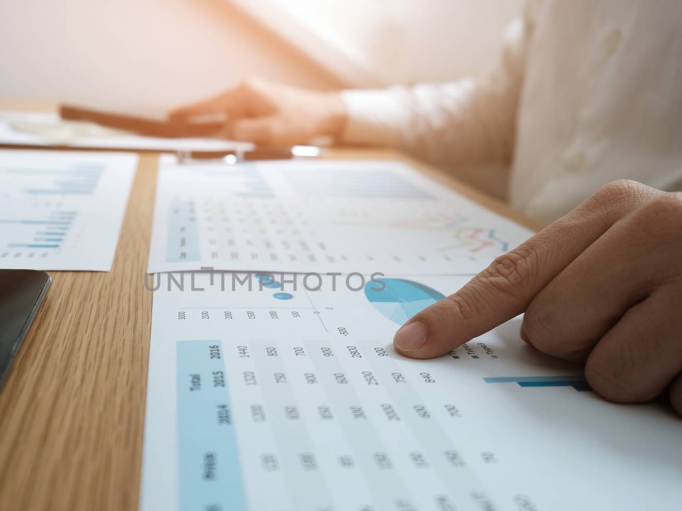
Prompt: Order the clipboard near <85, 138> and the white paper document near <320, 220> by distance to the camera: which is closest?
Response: white paper document

